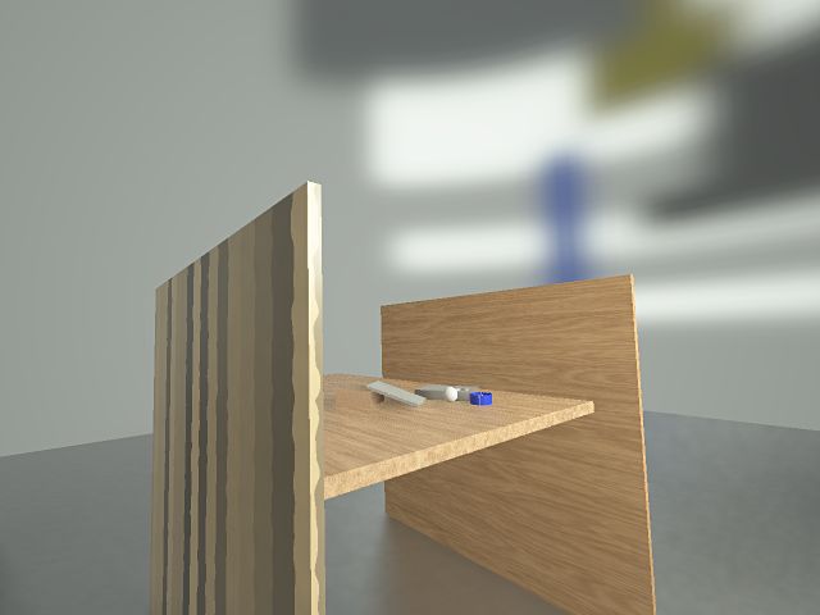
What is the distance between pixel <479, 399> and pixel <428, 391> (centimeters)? ~18 cm
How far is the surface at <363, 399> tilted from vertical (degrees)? ~0°
